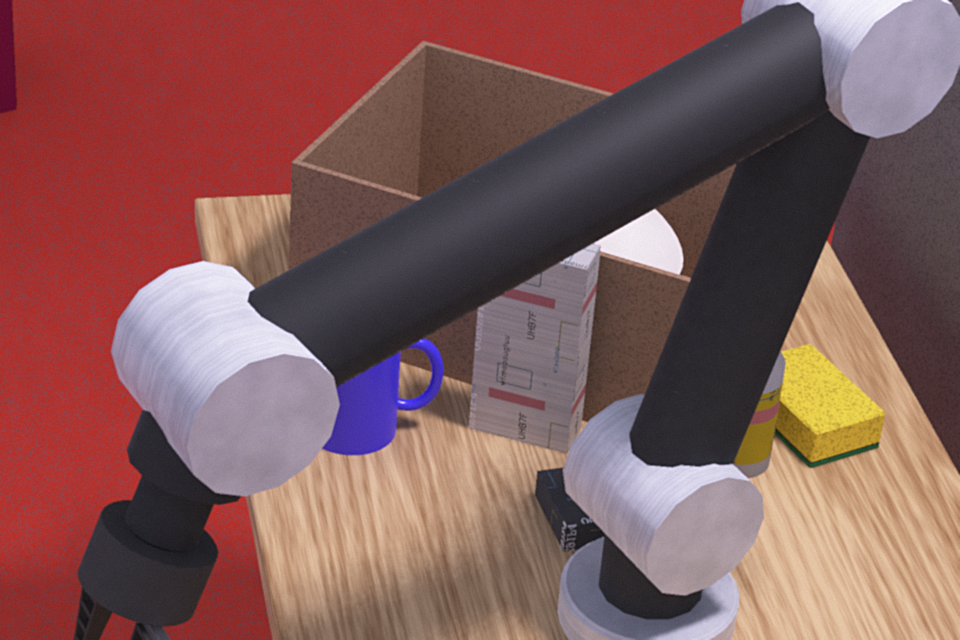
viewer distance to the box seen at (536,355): 2.06 meters
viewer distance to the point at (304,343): 1.56 meters
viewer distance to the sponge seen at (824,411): 2.11 meters
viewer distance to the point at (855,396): 2.13 meters
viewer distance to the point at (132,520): 1.60 meters
